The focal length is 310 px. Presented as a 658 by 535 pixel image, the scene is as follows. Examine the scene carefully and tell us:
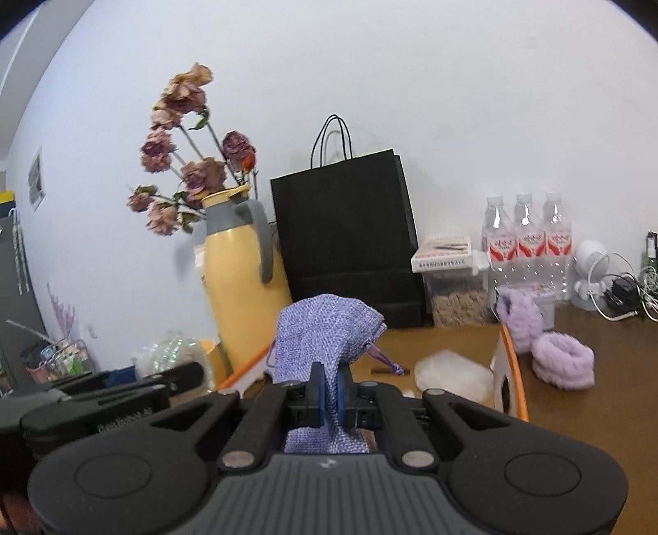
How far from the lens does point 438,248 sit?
0.490 meters

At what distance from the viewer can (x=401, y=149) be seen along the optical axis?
21.36 inches

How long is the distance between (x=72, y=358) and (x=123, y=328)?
511 mm

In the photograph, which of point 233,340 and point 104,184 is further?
point 104,184

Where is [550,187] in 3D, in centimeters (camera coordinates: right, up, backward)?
(43.2, 21.4, -45.6)

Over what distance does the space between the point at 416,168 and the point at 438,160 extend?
0.158 ft

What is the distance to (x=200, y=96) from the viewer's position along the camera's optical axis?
14.10 inches

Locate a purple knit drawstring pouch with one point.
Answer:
[325, 329]

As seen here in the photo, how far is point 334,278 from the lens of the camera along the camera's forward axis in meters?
0.566

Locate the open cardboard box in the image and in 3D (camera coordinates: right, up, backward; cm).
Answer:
(508, 366), at (18.9, -7.4, -27.9)

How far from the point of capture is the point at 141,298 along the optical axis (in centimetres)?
98.2

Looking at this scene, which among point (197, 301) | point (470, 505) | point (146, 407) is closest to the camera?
point (470, 505)

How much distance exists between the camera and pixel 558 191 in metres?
0.451

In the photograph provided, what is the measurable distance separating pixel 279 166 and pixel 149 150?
0.294 metres

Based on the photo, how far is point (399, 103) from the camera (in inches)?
19.96

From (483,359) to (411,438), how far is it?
1.197 ft

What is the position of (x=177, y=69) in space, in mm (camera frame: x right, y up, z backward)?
(-452, 673, -631)

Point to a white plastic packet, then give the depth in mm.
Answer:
[452,377], 323 mm

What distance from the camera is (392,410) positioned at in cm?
7.9

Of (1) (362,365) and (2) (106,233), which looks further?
(2) (106,233)
